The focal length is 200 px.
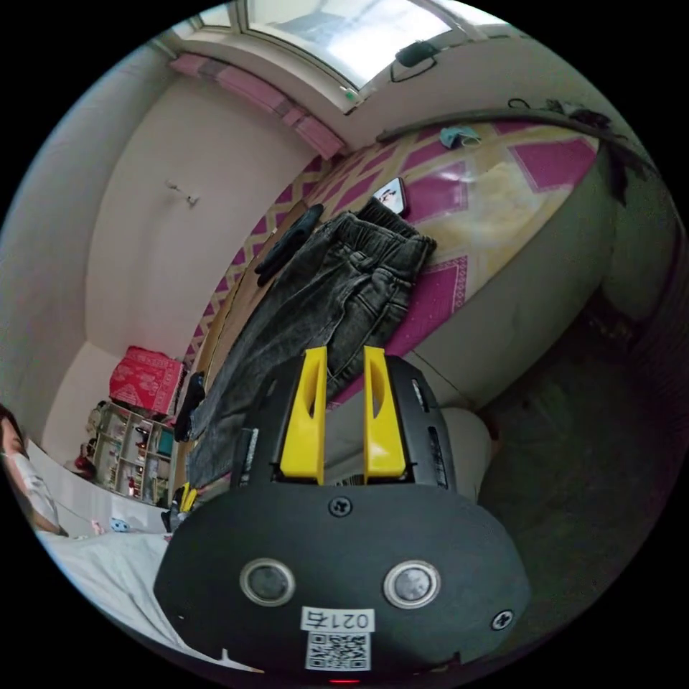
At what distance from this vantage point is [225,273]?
2.171 meters

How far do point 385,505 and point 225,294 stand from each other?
9.629ft

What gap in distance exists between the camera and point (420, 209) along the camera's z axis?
0.980 feet

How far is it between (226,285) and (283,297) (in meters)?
2.344

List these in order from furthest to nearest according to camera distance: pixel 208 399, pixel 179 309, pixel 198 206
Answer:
pixel 179 309
pixel 198 206
pixel 208 399

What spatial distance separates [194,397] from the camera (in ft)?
3.225

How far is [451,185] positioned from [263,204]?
2.254 m

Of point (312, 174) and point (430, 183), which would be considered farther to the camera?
point (312, 174)

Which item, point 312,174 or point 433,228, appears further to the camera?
point 312,174

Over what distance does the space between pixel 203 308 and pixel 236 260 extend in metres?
0.899

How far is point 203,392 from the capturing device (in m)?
1.004

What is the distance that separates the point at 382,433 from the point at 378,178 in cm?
77.0

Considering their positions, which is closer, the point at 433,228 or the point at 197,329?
the point at 433,228

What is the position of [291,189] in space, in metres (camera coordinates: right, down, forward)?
(-0.601, -1.713, 1.721)

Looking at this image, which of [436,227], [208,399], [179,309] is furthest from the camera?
[179,309]

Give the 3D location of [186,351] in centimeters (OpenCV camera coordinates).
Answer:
(-270.8, 0.2, 277.0)

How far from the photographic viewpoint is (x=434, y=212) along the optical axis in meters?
0.272

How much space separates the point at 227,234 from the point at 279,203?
27.41 inches

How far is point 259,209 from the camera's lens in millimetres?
1786

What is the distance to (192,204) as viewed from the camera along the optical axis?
1486 millimetres

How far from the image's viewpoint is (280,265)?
726 millimetres

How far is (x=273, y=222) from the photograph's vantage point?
192.3 centimetres

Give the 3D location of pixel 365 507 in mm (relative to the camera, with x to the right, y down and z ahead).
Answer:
(5, 42, 45)
